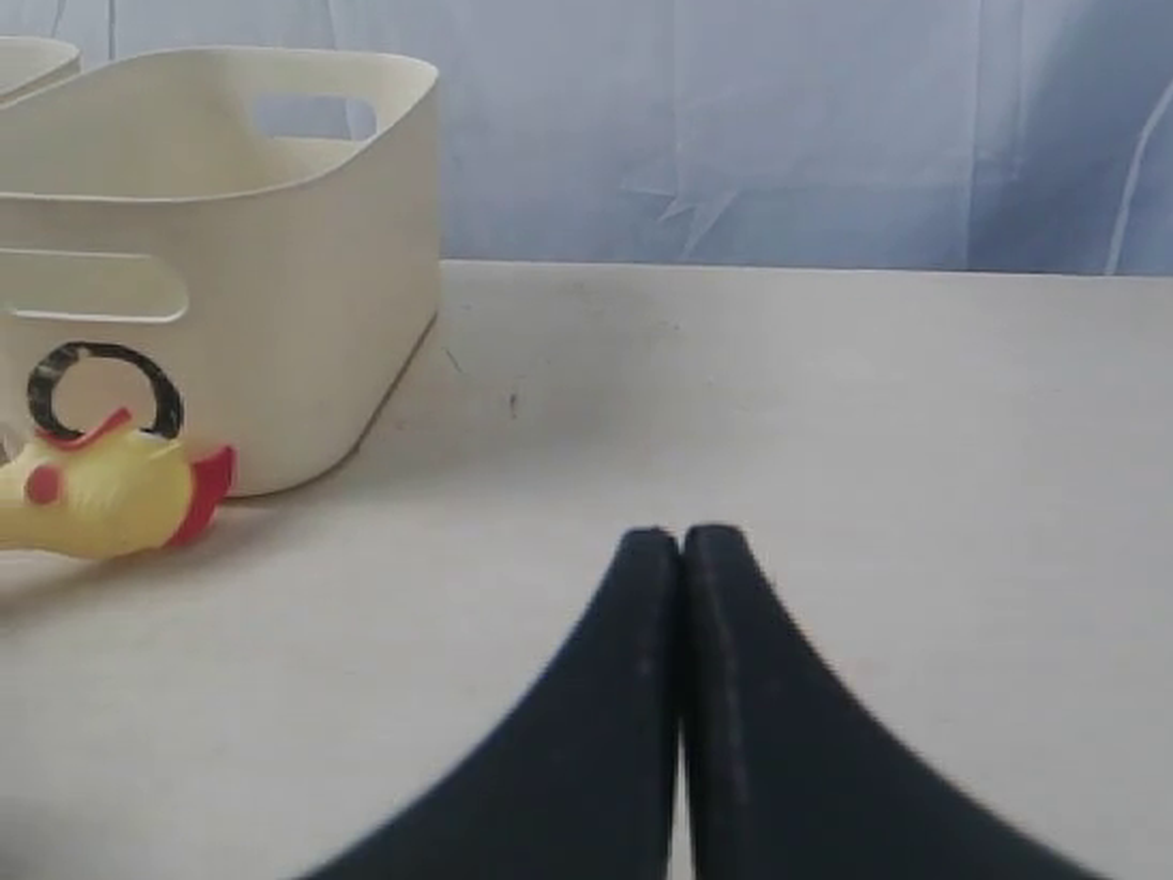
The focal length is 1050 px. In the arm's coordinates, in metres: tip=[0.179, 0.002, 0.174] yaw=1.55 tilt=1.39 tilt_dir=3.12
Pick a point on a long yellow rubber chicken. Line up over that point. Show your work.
Long yellow rubber chicken: pixel (112, 493)
Going straight down, the gripper lands: below the image
Offset right in the image: about -0.209 m
Offset up in the image: about 0.234 m
Image right, in the arm's axes = (cos(yaw), sin(yaw)) = (cos(1.55), sin(1.55)) = (0.021, 1.000)
Image up, in the arm's axes = (-sin(yaw), cos(yaw)) = (-1.000, 0.021)
Move = offset right * image right + offset up * image up = -0.209 * (0.021, 1.000) + 0.234 * (-1.000, 0.021) = (-0.238, -0.204) m
New position = tip + move = (0.179, 0.002) + (-0.238, -0.204) = (-0.059, -0.202) m
Length of the move = sqrt((-0.238)^2 + (-0.204)^2) = 0.313 m
Lined up to begin with (within 0.02 m)? 0.313 >= 0.02, so no
